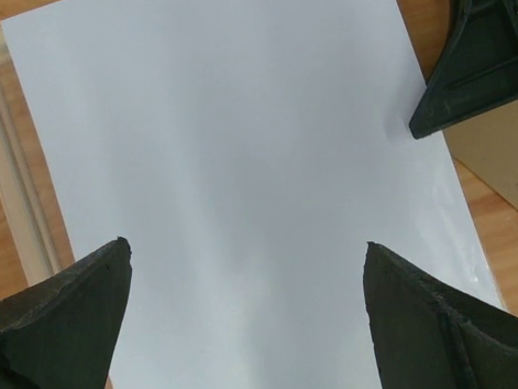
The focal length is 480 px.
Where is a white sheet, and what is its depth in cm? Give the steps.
Position in the image: (219, 74)
Edge pixels: (75, 252), (441, 139)
Apparent size = √((441 - 75)² + (252 - 139)²) = 383 px
True size ≈ 30.7 cm
Distance from the camera = focal length · true size / apparent size = 480 · 30.7 / 383 = 38.5 cm
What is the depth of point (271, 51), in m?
0.392
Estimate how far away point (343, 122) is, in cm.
38.3
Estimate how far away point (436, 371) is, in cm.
9.3
